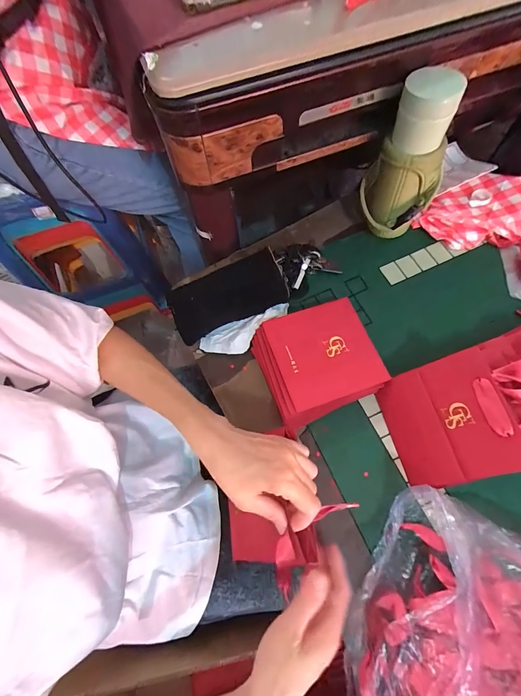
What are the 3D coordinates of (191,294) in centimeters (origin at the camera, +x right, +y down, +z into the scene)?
(-11.5, -8.9, 51.8)

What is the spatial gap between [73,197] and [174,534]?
0.614 metres

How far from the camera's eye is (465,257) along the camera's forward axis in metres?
0.526

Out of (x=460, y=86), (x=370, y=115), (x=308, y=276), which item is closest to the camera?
(x=460, y=86)

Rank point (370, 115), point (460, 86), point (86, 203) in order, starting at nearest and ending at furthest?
point (460, 86) → point (370, 115) → point (86, 203)

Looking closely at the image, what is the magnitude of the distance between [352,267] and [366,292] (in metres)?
0.048

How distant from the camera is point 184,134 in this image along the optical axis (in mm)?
353

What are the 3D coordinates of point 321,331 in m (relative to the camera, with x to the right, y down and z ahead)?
(0.089, -0.023, 0.453)

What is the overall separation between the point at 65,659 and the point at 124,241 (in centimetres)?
77.5

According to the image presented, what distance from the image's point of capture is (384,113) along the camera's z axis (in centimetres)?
42.1

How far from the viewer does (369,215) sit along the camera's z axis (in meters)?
0.525

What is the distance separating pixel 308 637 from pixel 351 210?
1.991 ft

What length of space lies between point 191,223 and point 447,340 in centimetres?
55.5

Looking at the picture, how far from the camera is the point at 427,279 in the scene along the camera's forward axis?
518 mm

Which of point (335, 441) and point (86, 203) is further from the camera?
point (86, 203)

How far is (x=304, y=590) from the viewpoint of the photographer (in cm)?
29.3

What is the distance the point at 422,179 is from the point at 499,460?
378 mm

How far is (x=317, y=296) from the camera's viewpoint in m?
0.520

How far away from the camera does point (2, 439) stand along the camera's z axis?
0.818 feet

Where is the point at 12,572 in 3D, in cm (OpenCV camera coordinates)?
(-18.7, 16.9, 23.4)

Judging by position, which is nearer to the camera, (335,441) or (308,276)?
(335,441)

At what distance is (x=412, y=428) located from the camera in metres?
0.403

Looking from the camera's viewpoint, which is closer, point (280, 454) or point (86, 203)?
point (280, 454)
